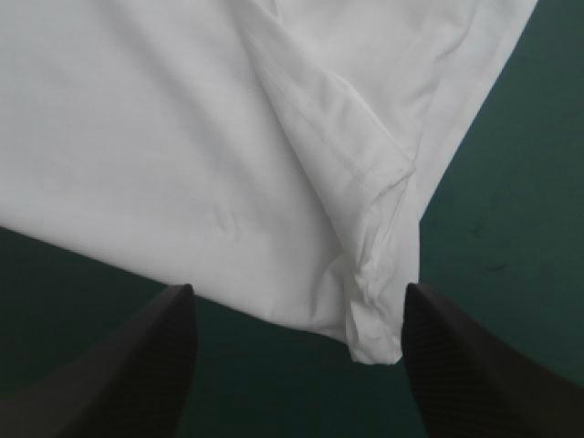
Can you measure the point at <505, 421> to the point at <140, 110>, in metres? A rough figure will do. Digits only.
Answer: 0.22
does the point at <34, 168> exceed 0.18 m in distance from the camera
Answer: Yes
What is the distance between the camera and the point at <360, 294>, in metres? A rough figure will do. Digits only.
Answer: 0.23
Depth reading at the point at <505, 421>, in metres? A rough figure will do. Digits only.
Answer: 0.07
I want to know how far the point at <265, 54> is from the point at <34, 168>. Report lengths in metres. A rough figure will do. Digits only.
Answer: 0.14
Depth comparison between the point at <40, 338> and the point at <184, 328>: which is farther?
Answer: point at <40, 338>
